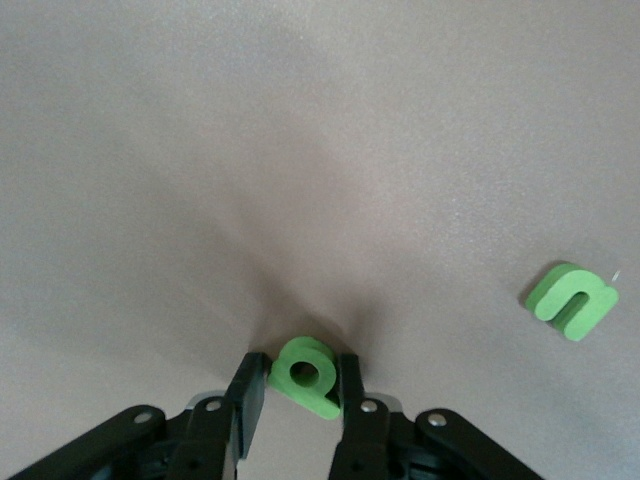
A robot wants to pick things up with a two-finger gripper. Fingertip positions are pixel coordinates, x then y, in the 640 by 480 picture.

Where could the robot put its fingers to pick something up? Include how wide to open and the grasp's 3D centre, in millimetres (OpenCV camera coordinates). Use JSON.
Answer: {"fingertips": [[522, 264], [614, 330]], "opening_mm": 46, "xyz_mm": [92, 20, 143]}

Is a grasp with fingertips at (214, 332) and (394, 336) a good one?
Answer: No

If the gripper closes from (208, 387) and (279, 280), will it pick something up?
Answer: No

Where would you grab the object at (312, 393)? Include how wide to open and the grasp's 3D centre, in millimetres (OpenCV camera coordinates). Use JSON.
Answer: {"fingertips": [[243, 363], [363, 373]], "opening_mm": 47, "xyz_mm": [-8, 49, 151]}

